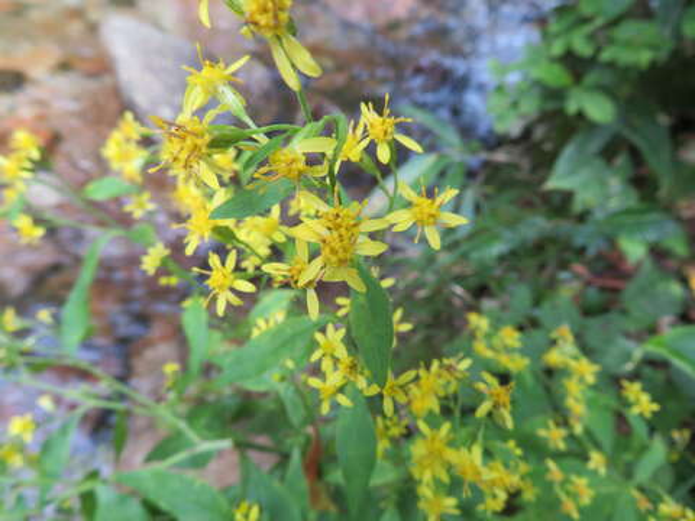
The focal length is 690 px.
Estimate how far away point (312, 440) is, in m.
0.249
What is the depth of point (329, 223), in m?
0.147
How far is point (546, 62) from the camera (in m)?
0.370
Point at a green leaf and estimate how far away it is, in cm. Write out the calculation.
Position in the image: (372, 326)
Edge pixels: (361, 264), (381, 385)
Apparent size = √((381 − 361)² + (385 − 264)²) = 123 px
Physical size ≈ 2.7 cm
Distance = focal length × physical size ÷ apparent size = 690 × 2.7 ÷ 123 = 15.1 cm
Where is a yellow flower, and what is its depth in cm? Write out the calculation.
Position in the image: (339, 243)
Edge pixels: (323, 280), (356, 203)
Apparent size = √((356 − 323)² + (280 − 203)²) = 84 px
Physical size ≈ 1.8 cm
Distance = focal length × physical size ÷ apparent size = 690 × 1.8 ÷ 84 = 14.8 cm
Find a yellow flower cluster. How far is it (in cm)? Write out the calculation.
Position in the image: (572, 374)
Edge pixels: (561, 326), (581, 431)
Apparent size = √((581 − 561)² + (431 − 326)²) = 107 px
Physical size ≈ 3.9 cm
Distance = focal length × physical size ÷ apparent size = 690 × 3.9 ÷ 107 = 25.1 cm
